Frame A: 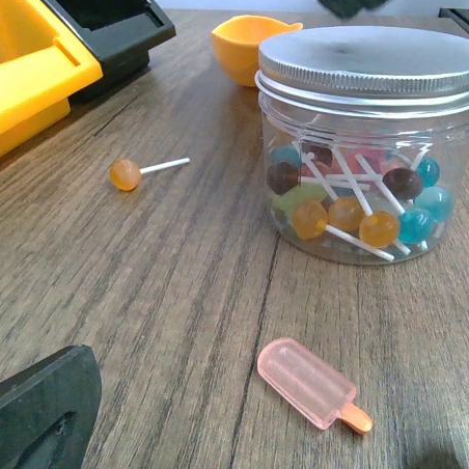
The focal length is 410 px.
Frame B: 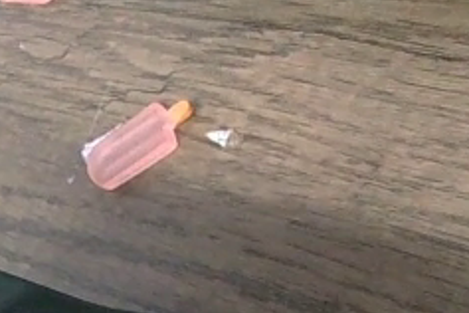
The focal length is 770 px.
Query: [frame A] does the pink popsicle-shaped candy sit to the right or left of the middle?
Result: Right
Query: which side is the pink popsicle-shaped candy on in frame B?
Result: Left
